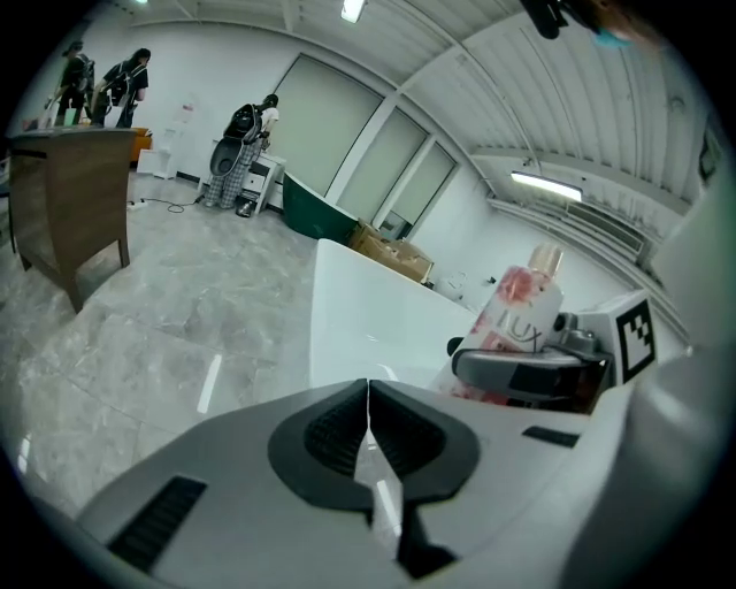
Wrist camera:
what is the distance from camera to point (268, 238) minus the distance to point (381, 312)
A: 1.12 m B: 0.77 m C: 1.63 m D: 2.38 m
B
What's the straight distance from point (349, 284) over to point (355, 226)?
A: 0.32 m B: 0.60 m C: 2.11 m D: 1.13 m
C
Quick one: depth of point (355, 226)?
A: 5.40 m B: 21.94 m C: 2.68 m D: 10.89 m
C
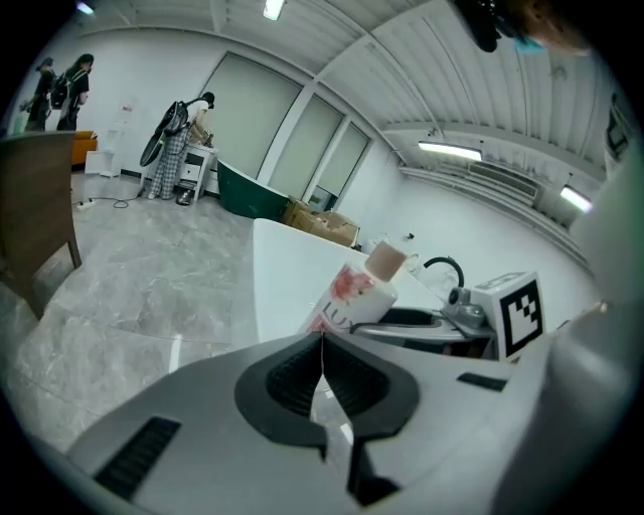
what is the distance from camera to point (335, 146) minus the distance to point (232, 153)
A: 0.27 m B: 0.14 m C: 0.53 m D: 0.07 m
C
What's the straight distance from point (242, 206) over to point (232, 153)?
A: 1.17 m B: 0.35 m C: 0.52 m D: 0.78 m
A
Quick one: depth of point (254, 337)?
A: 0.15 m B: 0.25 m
B
